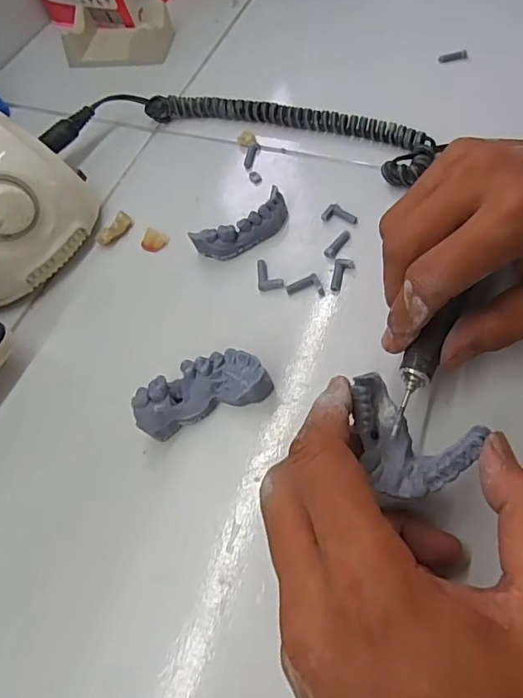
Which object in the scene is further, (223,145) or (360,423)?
(223,145)

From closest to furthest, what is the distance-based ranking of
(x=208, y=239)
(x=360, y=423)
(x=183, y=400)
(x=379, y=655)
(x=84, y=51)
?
(x=379, y=655)
(x=360, y=423)
(x=183, y=400)
(x=208, y=239)
(x=84, y=51)

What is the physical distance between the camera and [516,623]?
0.166 m

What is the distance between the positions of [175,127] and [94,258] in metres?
0.125

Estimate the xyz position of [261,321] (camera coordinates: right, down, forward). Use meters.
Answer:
(0.002, -0.021, 0.303)

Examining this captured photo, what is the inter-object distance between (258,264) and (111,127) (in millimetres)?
191

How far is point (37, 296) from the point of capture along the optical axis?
34.0 cm

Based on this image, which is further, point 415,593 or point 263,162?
point 263,162

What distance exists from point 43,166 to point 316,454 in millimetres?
249

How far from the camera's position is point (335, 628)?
0.564 feet

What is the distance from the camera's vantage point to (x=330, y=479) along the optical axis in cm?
18.4

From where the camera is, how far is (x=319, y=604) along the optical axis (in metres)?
0.178

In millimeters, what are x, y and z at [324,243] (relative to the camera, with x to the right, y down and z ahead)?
(41, -70, 305)

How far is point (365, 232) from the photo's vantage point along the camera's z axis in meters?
0.302

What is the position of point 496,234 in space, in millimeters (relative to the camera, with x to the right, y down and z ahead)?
(96, -48, 187)

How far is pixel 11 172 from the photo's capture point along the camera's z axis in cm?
30.1

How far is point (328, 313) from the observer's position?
11.46 inches

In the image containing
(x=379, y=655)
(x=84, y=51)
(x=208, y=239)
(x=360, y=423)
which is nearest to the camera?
(x=379, y=655)

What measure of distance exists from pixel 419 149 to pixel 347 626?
0.865 ft

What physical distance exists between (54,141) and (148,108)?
72 mm

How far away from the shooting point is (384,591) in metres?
0.166

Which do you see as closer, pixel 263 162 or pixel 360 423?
pixel 360 423

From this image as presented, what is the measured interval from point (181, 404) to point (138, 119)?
24.3 centimetres
